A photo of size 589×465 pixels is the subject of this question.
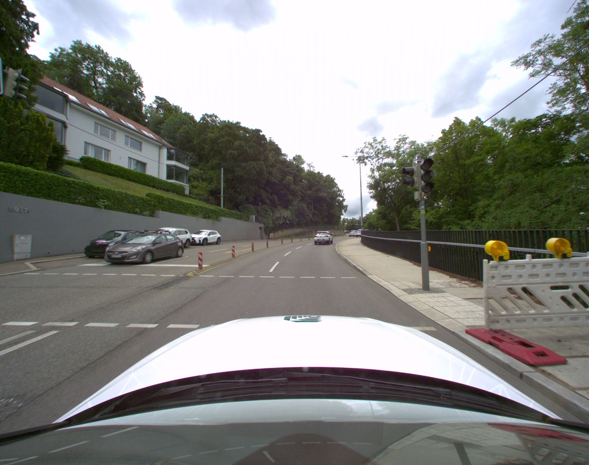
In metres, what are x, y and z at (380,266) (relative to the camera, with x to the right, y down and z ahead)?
(3.50, 1.37, 9.15)

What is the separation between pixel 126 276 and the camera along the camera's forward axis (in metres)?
7.83

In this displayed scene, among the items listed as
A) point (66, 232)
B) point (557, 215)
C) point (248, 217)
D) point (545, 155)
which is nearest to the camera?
point (557, 215)

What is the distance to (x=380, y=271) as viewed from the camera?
8.22m

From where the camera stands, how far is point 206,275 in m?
8.14

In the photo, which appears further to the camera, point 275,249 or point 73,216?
point 275,249

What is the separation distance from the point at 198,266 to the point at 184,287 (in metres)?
3.87

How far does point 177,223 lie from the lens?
22.7 metres

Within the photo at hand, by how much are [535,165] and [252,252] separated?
16552mm

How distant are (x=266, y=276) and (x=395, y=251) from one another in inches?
296

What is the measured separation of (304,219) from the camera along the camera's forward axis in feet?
181

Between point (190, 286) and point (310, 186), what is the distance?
57.9 meters

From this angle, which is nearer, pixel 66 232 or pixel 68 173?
pixel 66 232

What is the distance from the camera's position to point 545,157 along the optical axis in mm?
10145

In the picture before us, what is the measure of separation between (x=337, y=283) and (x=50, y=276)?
9.49 m

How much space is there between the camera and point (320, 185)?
59.8 m

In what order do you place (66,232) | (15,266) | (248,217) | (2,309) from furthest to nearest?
(248,217), (66,232), (15,266), (2,309)

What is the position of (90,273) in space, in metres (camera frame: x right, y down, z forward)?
(-7.43, 1.47, 8.44)

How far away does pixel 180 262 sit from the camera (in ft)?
37.0

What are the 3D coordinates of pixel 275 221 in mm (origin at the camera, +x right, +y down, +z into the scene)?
(-3729, -2219, 44633)

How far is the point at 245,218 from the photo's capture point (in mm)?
37659

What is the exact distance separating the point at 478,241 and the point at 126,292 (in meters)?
9.49
